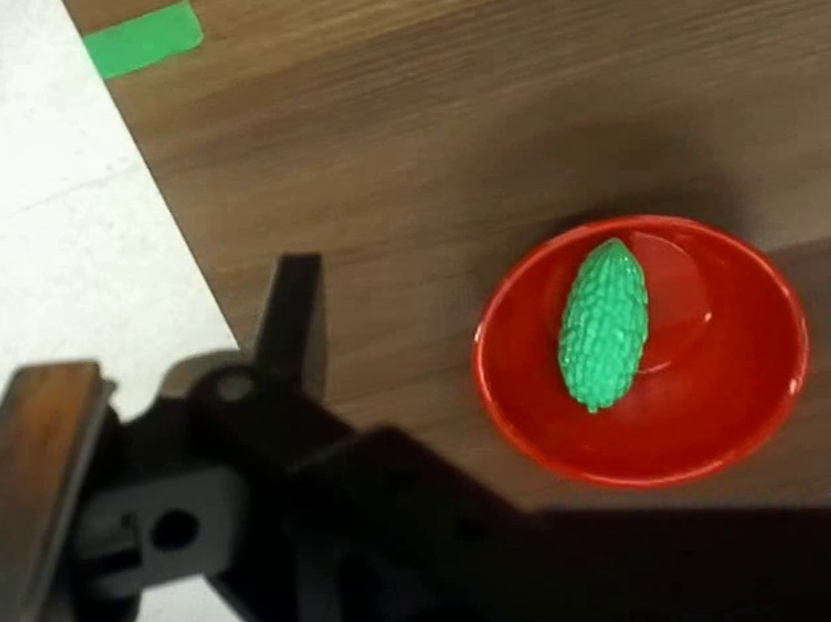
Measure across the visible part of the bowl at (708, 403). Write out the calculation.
True size: about 16.0 cm
Opposite edges: (474, 351), (807, 351)
Size in pixels = 807 - 474 = 333 px
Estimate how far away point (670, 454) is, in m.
0.518
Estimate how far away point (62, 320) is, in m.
1.397
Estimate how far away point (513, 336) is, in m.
0.505
